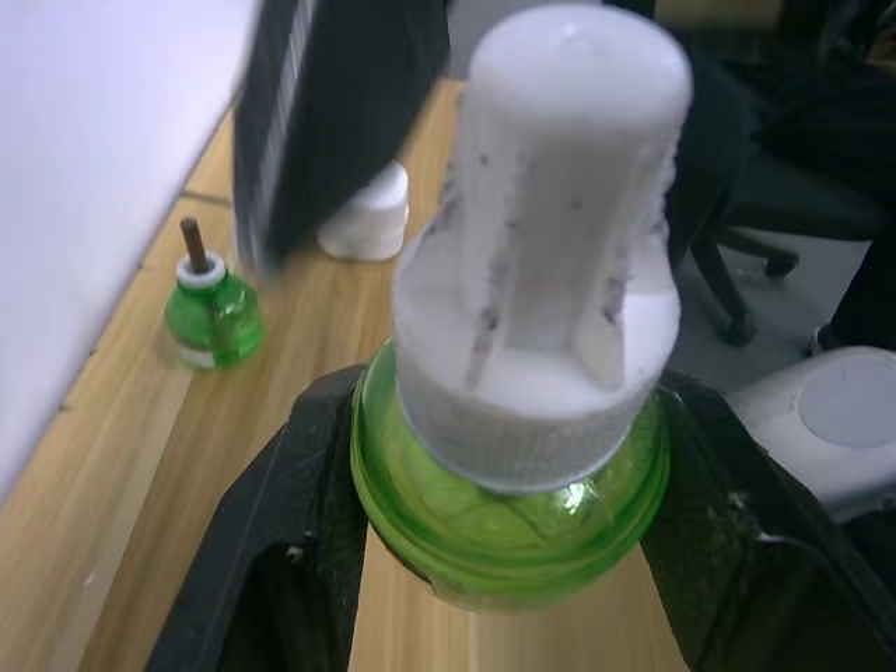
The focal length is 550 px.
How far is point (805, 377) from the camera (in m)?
0.34
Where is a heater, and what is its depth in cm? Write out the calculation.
Location: (366, 226)
Endpoints: (341, 258), (408, 191)
Size in pixels = √((408 − 341)² + (258 − 191)²) = 95 px
Physical size ≈ 6.0 cm
Distance from the camera = focal length × physical size / size in pixels = 550 × 6.0 / 95 = 34.7 cm
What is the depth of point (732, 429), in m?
0.07
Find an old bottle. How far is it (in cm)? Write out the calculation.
Location: (213, 318)
Endpoints: (168, 327), (232, 273)
Size in pixels = √((232 − 168)² + (327 − 273)²) = 84 px
Physical size ≈ 4.2 cm
Distance from the camera = focal length × physical size / size in pixels = 550 × 4.2 / 84 = 27.5 cm
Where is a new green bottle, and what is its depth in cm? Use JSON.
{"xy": [506, 490], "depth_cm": 6.1}
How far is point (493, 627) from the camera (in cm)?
21.6
